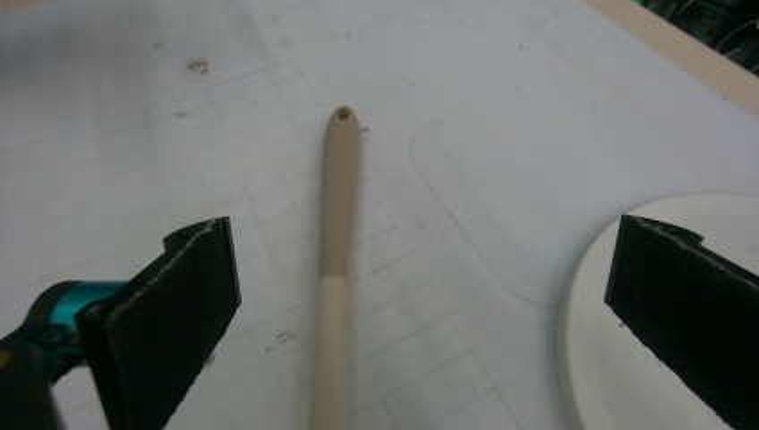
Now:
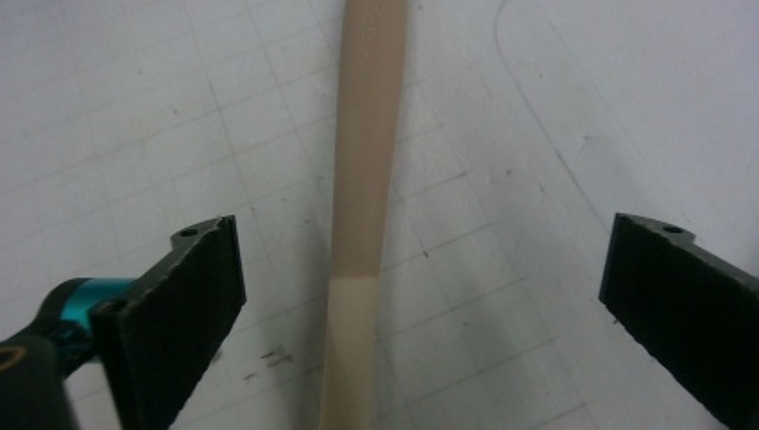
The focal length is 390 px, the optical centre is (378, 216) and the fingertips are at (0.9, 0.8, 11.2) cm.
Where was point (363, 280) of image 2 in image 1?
[337, 278]
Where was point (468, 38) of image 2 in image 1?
[395, 155]
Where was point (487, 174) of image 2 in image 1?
[409, 226]
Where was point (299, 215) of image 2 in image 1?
[299, 256]
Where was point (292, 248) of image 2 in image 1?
[295, 273]
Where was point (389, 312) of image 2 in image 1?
[353, 306]
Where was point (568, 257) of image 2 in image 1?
[458, 269]
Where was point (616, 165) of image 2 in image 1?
[483, 218]
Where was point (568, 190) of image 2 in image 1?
[456, 232]
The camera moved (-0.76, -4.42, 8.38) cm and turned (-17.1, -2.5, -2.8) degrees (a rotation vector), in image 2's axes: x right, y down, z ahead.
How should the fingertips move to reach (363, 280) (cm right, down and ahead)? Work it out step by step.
In image 1: (337, 278)
Lens distortion: small
Corrected for the turn = (337, 278) rotated by (17.1, 2.5, 2.8) degrees = (354, 159)
Parallax in y = 159 - 280 = -121 px
Pixels from centre = 159 - 216 = -57 px
Depth = (focal length * move down - pixels from centre * move ahead) / parallax = (390 * (-4.42) - (-57) * 8.38) / (-121) = (-1723.8 - (-477.66)) / (-121) = -1246.14 / (-121) = 10.3 cm
Right of the camera = (x - centre x) * depth / focal length = (363 - 378) * 10.3 / 390 = -0.4 cm
Down from the camera = (y - centre y) * depth / focal length = (280 - 216) * 10.3 / 390 = 1.7 cm
From the fingertips = (right, down, depth) - fingertips = (-0.4, 1.7, 10.3) - (0.9, 0.8, 11.2) = (-1.3, 0.9, -0.9) cm
Would closing now pinch that exact spot? yes
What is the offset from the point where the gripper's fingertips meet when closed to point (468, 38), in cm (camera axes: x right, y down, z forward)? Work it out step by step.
In image 1: (395, 155)
Lens distortion: small
Corrected for the turn = (395, 155) rotated by (17.1, 2.5, 2.8) degrees = (421, 27)
Parallax in x = 421 - 468 = -47 px
Pixels from centre = 421 - 378 = 43 px
Depth = (focal length * move right - pixels from centre * move ahead) / parallax = (390 * (-0.76) - 43 * 8.38) / (-47) = (-296.4 - 360.34) / (-47) = -656.74 / (-47) = 14.0 cm
Right of the camera = (x - centre x) * depth / focal length = (468 - 378) * 14.0 / 390 = 3.2 cm
Down from the camera = (y - centre y) * depth / focal length = (38 - 216) * 14.0 / 390 = -6.4 cm
From the fingertips = (right, down, depth) - fingertips = (3.2, -6.4, 14.0) - (0.9, 0.8, 11.2) = (2.3, -7.2, 2.8) cm
Would closing now pinch that exact spot? no
